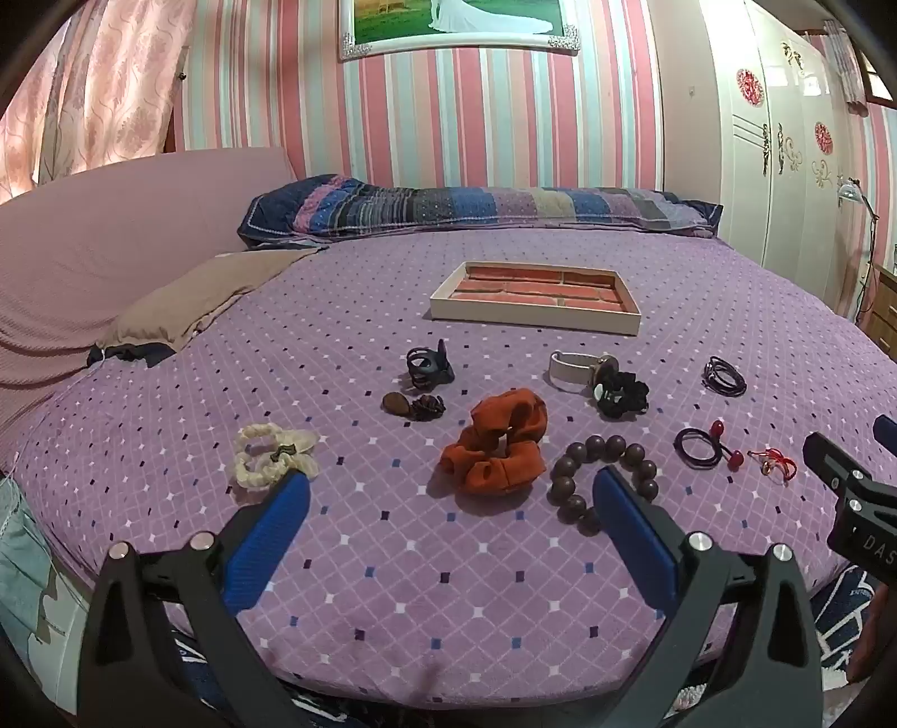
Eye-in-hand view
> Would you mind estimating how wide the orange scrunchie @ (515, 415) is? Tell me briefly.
Around 0.094m, I'd say.
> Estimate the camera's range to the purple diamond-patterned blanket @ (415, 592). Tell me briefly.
Estimated at 0.203m.
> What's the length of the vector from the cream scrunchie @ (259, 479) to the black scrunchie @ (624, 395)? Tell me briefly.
About 0.360m, straight-line.
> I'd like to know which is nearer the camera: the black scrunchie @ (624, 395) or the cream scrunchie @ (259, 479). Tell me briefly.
Closer: the cream scrunchie
